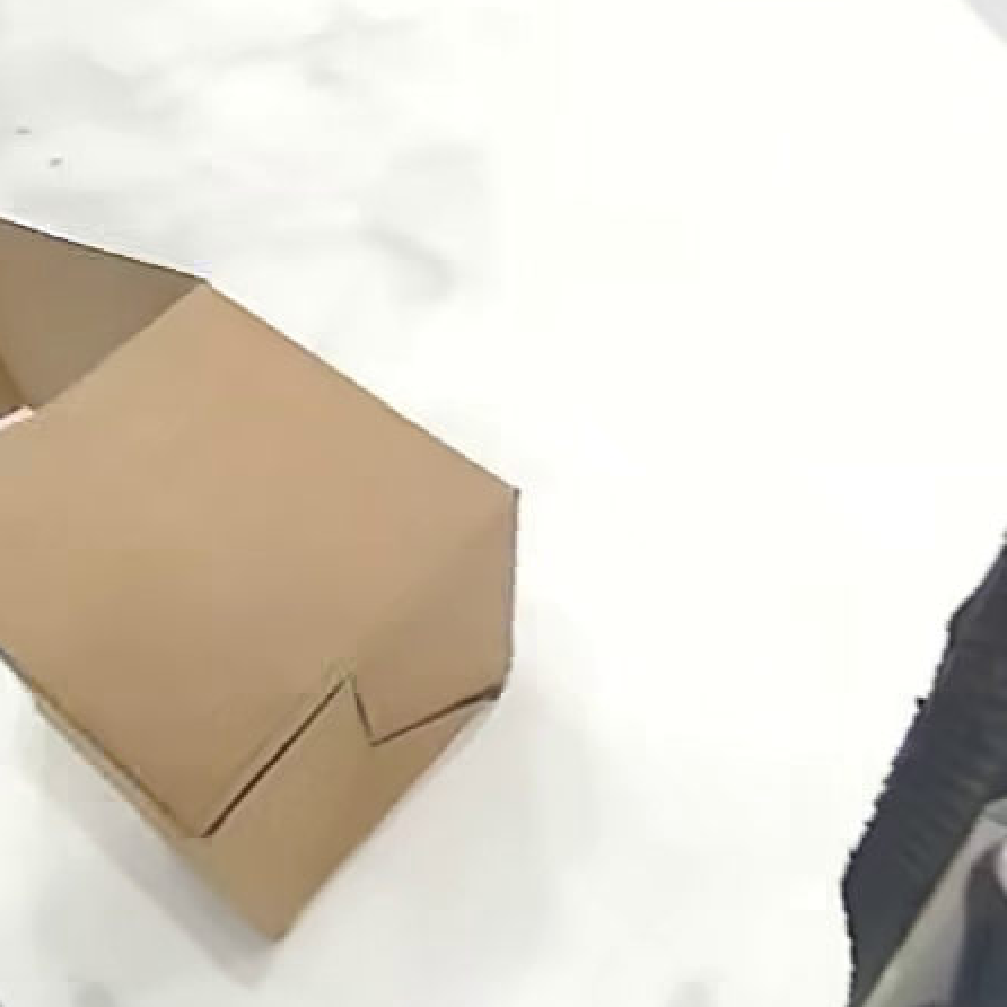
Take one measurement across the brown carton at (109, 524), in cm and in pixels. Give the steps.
True size ≈ 7.7 cm
Opposite edges: (0, 648), (279, 334)
Apparent size = √((279 − 0)² + (648 − 334)²) = 420 px
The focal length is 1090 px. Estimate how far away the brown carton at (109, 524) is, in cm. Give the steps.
Distance from the camera = focal length × true size / apparent size = 1090 × 7.7 / 420 = 20.0 cm
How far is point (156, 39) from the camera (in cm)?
40.2
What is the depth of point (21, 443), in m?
0.20
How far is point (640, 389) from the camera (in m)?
0.31
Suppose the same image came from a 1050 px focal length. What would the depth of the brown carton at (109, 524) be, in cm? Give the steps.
Distance from the camera = focal length × true size / apparent size = 1050 × 7.7 / 420 = 19.2 cm
